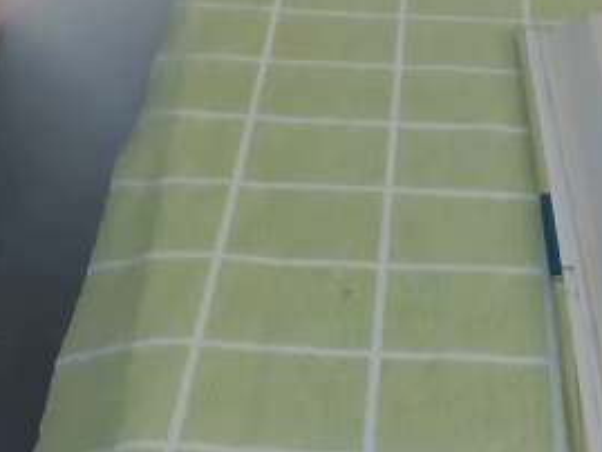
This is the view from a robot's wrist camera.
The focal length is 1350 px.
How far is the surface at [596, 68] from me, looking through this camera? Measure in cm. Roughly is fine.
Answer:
The camera sees the surface at [596, 68] at a depth of 50 cm.
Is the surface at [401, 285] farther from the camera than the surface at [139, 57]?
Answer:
nope
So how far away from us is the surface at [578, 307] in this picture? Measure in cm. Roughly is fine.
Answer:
The z-distance from the camera to the surface at [578, 307] is 39 cm.
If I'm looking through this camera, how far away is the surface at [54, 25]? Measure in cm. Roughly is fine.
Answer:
From the lens, the surface at [54, 25] is about 63 cm away.
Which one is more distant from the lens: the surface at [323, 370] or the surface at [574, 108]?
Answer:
Of the surface at [323, 370] and the surface at [574, 108], the one sitting further away is the surface at [574, 108].
